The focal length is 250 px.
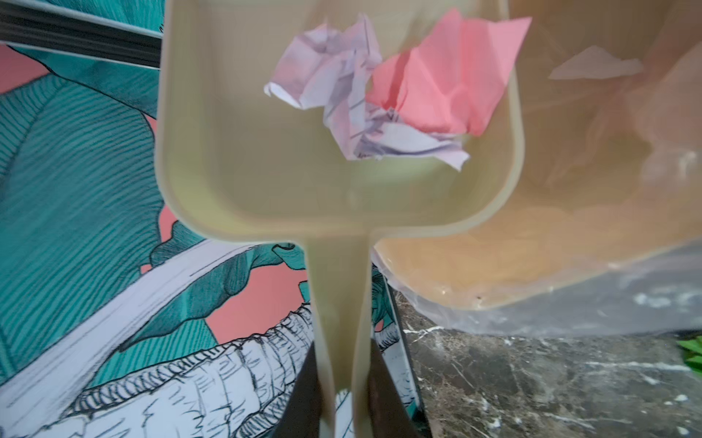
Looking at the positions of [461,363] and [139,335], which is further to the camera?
[461,363]

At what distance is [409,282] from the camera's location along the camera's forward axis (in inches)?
4.81

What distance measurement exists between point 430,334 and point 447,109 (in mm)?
439

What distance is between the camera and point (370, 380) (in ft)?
0.238

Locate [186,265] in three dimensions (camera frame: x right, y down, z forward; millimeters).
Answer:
(-224, 71, 351)

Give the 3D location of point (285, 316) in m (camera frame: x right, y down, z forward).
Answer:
(-0.100, 0.165, 0.414)

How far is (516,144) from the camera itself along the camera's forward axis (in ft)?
0.236

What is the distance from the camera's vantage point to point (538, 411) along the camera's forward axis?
1.070 ft

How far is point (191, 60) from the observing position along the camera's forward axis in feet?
0.302

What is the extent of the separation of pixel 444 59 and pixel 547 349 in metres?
0.378

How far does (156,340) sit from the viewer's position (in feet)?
1.019

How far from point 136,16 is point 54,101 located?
0.153 meters

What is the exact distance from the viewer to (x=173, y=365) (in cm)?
31.5

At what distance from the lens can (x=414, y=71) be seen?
0.297 ft

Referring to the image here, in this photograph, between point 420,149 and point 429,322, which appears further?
point 429,322

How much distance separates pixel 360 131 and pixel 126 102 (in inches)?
17.26

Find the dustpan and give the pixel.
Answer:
[266,171]

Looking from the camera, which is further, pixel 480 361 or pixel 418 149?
pixel 480 361
